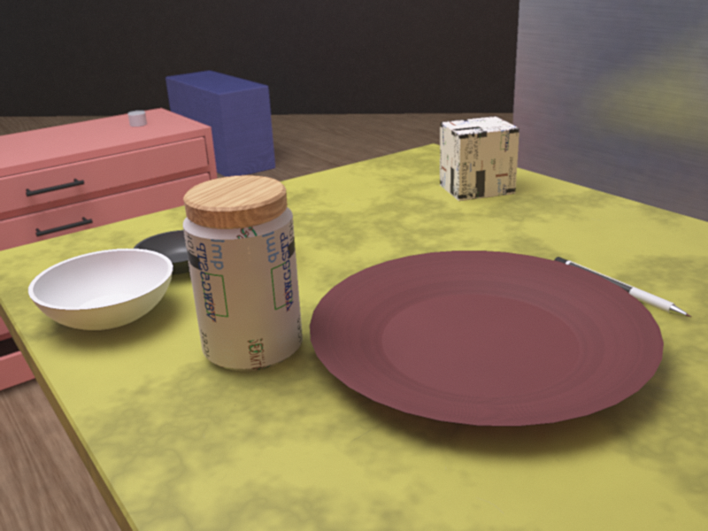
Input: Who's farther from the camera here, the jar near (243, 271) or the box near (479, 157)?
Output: the box
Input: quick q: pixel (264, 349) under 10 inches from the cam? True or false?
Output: false
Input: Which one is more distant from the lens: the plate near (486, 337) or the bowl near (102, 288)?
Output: the bowl
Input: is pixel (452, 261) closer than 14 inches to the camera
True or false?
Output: false
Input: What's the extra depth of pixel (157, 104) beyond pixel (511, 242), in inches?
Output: 135.4 inches
